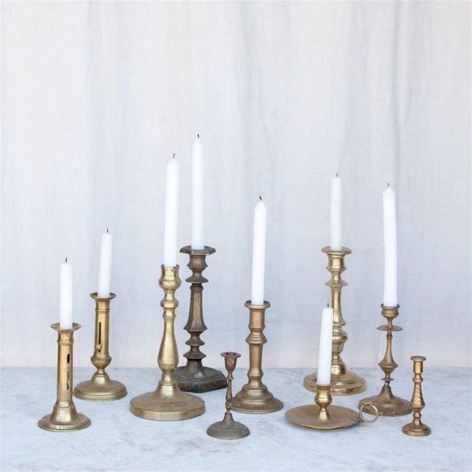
physically larger of the brass candlestick seen at <168, 362>, the leaning white candle seen at <197, 195> ... brass candlestick
the brass candlestick seen at <168, 362>–the leaning white candle seen at <197, 195> distance (feet) ... 1
